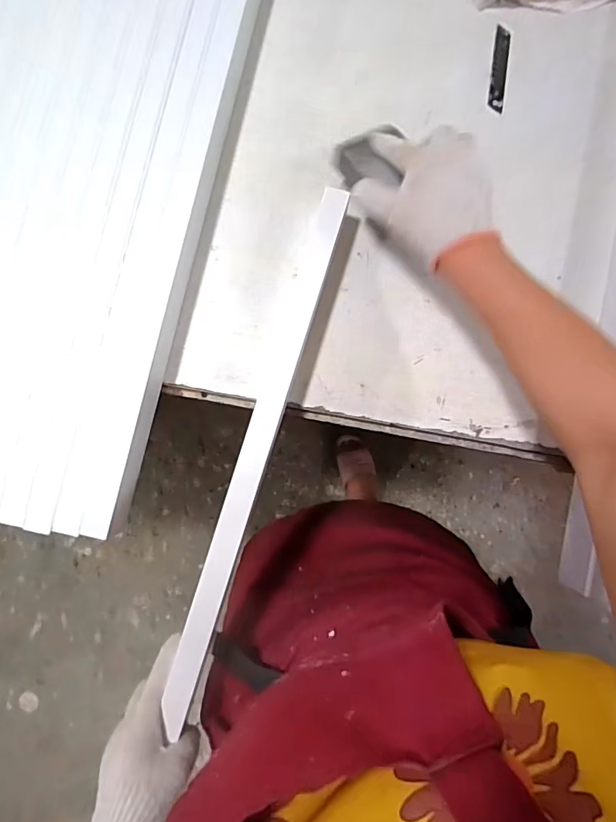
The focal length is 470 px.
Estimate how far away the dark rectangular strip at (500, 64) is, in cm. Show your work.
Edge pixels: (503, 27), (494, 111)
Actual span ~ 9.6 cm
Span in pixels = sqrt((503 - 494)**2 + (111 - 27)**2) = 84 px
Distance = focal length * actual span / span in pixels = 470 * 9.6 / 84 = 53.7 cm
